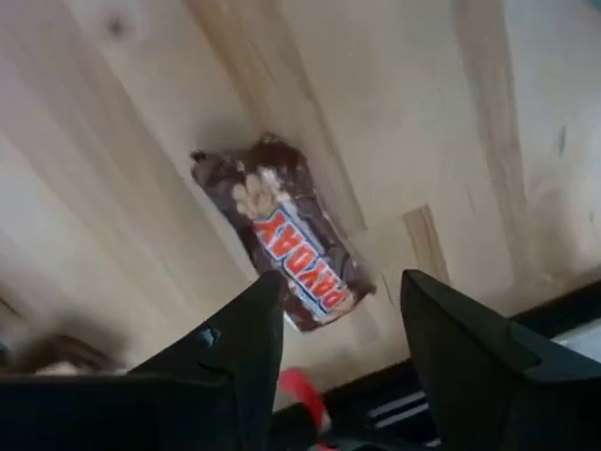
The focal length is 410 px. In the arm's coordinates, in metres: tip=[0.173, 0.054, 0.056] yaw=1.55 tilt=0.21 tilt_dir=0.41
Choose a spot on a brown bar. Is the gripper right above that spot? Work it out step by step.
Brown bar: pixel (289, 246)
Spot straight below the gripper: (327, 184)
Error right in the image ≈ -0.017 m
Error up in the image ≈ -0.013 m
Image right, in the arm's axes = (cos(yaw), sin(yaw)) = (cos(1.55), sin(1.55)) = (0.021, 1.000)
Image up, in the arm's axes = (-sin(yaw), cos(yaw)) = (-1.000, 0.021)
Move = error right · image right + error up · image up = -0.017 · (0.021, 1.000) + (-0.013) · (-1.000, 0.021) = (0.013, -0.017) m
Target = tip + move = (0.173, 0.054) + (0.013, -0.017) = (0.186, 0.037) m
Length of the move = √(0.013² + (-0.017)²) = 0.021 m
Lined up (within 0.02 m)? 0.021 ≥ 0.02, so no
